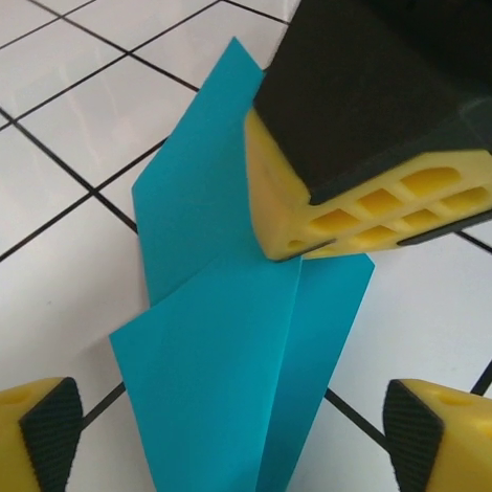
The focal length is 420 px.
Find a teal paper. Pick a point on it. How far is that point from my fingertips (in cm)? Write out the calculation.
Where the fingertips would meet: at (232, 398), depth ≈ 9.4 cm
Teal paper: at (226, 364), depth ≈ 12.0 cm
Ahead = object depth − fingertip depth = 12.0 − 9.4 = 2.6 cm
Right of the fingertips ≈ -0.1 cm
Down from the fingertips ≈ 0.0 cm
Straight-line distance = √(ahead² + right² + down²) = √(2.6² + (-0.1)² + 0.0²) = 2.6 cm
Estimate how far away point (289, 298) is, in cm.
11.7
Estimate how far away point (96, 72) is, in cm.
30.4
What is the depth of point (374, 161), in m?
0.08
